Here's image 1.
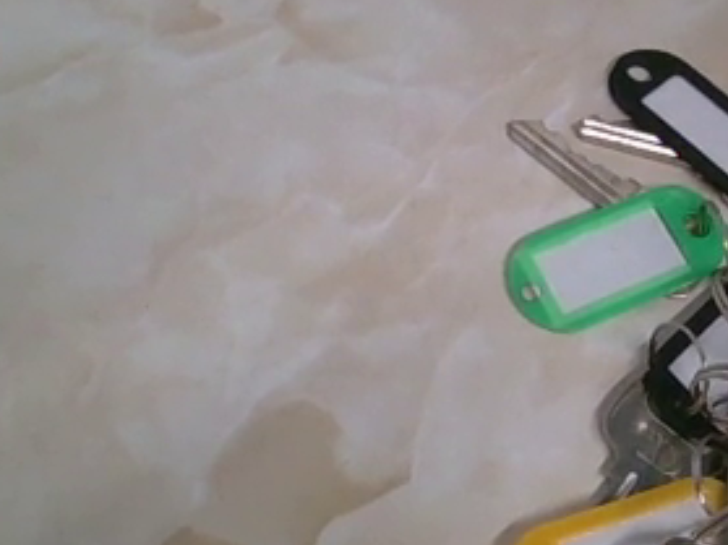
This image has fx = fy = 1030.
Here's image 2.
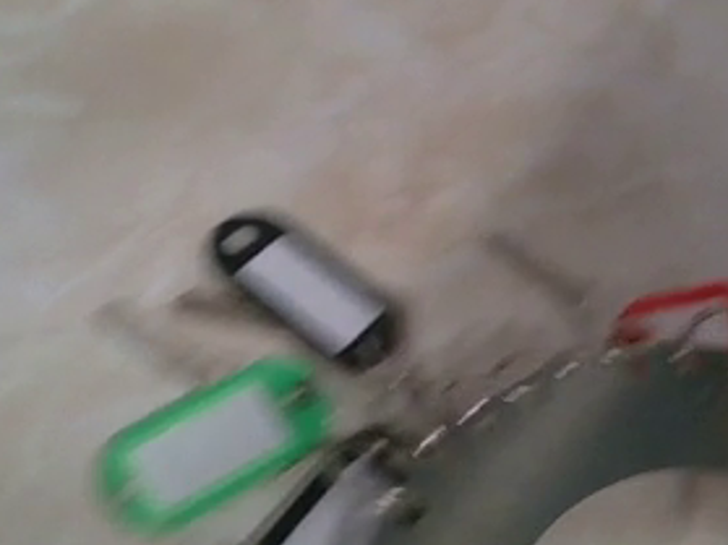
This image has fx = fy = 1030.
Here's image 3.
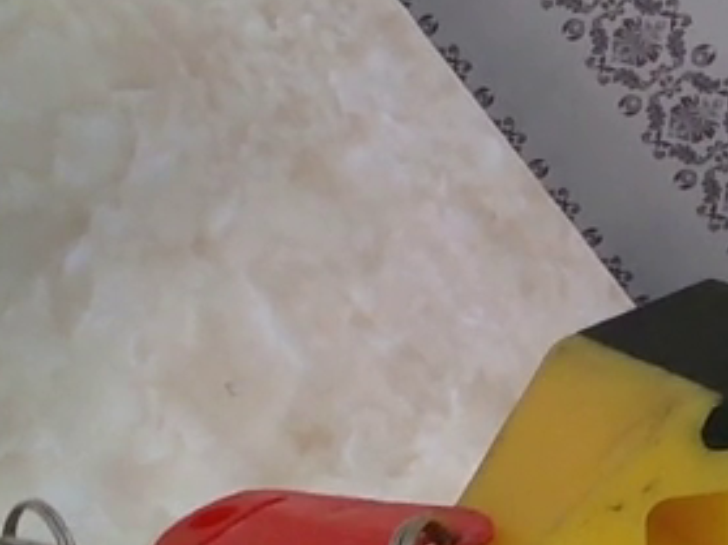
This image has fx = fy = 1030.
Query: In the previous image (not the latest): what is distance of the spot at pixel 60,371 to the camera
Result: 0.216 meters or so.
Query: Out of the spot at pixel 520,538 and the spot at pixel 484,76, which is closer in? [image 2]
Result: The spot at pixel 520,538 is nearer the lens.
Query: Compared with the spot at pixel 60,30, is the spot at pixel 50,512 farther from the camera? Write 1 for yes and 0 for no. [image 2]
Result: 0
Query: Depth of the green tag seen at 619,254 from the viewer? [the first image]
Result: Close to 0.207 meters.
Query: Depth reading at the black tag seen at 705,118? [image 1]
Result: It's roughly 0.225 meters from the lens.
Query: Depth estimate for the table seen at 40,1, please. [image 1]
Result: 0.231 meters.
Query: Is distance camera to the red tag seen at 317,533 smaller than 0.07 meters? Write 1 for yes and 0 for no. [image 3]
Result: 0
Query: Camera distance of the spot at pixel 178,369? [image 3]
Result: The depth is 0.362 meters.
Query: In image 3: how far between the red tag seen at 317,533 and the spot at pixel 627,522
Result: Around 0.035 meters, point to point.
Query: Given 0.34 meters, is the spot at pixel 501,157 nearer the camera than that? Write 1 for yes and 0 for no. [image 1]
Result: 1
